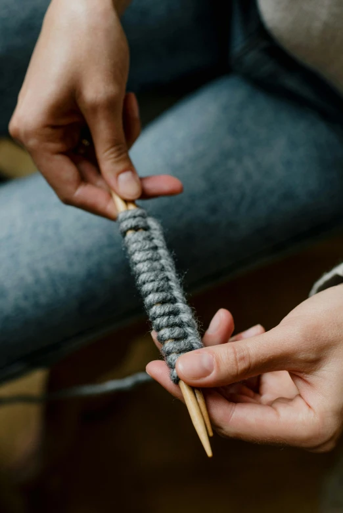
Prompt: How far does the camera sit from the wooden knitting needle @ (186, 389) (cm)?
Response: 27.9

